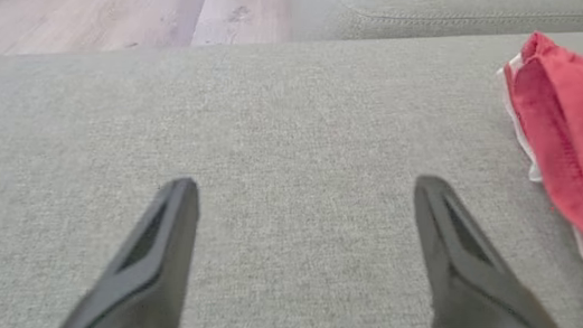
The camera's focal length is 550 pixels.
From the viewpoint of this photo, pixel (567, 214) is 19.3 cm away.
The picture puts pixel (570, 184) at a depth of 19.9 cm.
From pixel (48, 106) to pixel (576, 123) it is 28.2 cm.
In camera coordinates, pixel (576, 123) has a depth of 20.0 cm.
